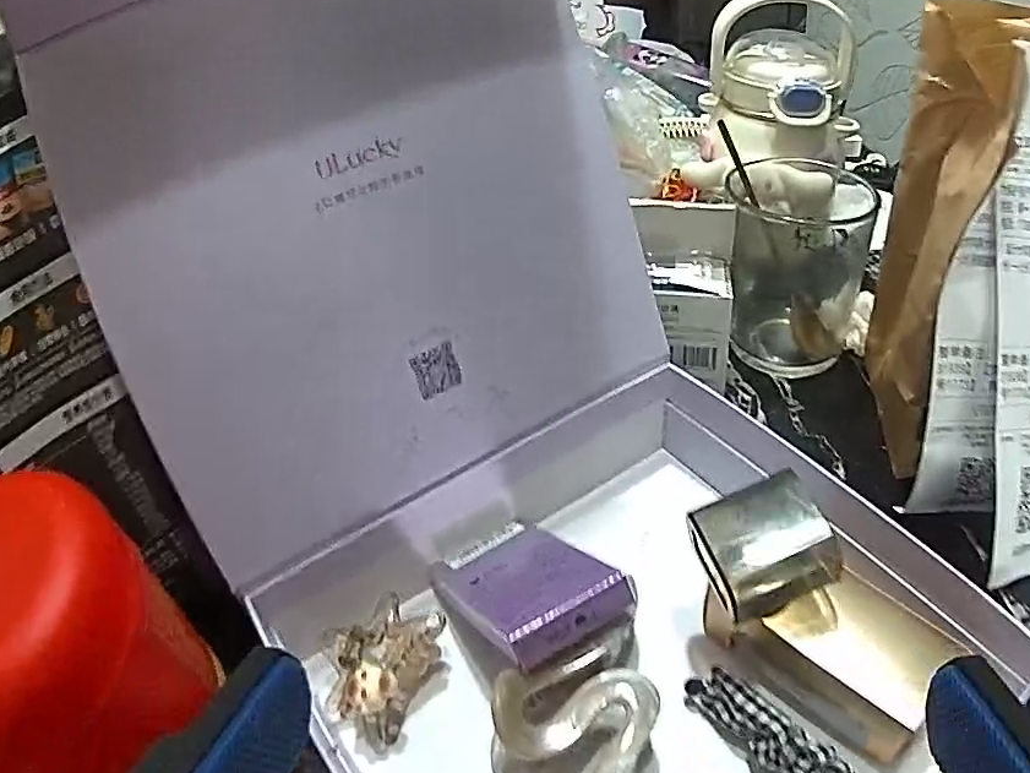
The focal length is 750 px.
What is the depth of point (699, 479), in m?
0.373
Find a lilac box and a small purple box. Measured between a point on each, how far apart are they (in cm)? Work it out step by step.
Lilac box: at (319, 115), depth ≈ 24.1 cm
Small purple box: at (537, 595), depth ≈ 26.9 cm
Gap across the image ≈ 19.2 cm
Depth gap = 26.9 − 24.1 = 2.8 cm
Straight-line distance = √(gap across the image² + depth gap²) = √(19.2² + 2.8²) = 19.4 cm
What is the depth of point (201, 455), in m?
0.243
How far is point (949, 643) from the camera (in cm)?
25.8
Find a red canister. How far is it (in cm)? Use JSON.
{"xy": [33, 657], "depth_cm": 14.1}
